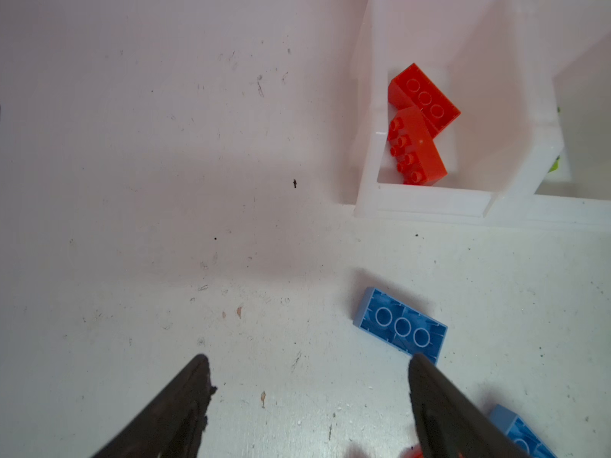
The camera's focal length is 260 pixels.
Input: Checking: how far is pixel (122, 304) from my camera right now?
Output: About 20.8 cm.
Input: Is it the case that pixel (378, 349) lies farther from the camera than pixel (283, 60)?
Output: no
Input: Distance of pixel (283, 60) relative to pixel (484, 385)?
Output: It's about 33.6 cm.
